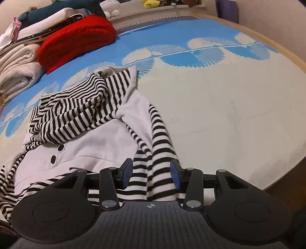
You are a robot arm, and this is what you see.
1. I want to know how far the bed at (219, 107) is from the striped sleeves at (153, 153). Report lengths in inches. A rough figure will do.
I get 8 inches.
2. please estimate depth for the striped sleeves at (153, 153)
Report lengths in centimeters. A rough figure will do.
Roughly 24 centimeters.
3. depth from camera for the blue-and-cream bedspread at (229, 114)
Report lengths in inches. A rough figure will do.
About 11 inches from the camera.
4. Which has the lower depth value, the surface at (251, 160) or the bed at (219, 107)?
The surface at (251, 160) is nearer the lens.
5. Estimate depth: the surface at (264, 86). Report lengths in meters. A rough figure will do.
About 0.32 meters from the camera.
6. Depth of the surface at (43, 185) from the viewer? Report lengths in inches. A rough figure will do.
That's 9 inches.
